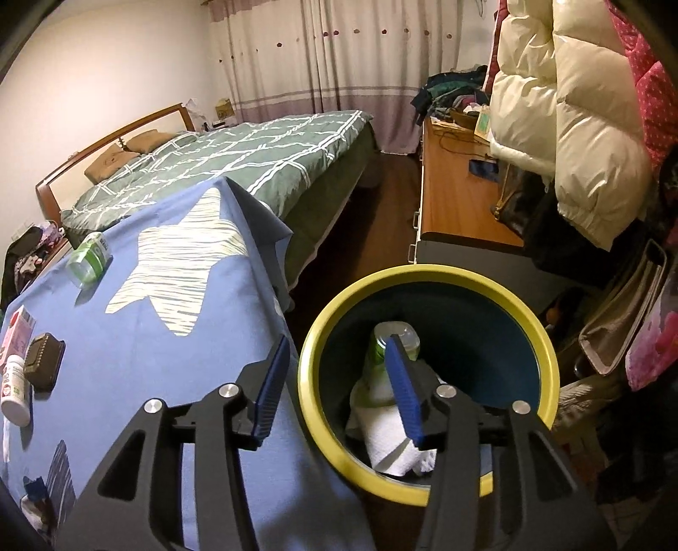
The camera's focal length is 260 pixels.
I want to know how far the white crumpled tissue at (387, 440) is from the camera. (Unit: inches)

9.7 in, roughly.

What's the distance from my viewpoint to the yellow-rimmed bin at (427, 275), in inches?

10.5 in or so.

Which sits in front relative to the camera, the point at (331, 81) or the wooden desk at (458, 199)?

The wooden desk at (458, 199), it seems.

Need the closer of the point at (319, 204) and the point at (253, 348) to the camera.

Closer: the point at (253, 348)

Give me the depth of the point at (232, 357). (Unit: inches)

Somewhere near 6.3 in.

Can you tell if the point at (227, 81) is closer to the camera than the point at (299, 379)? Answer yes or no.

No.

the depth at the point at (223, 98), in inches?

101.6 in from the camera.

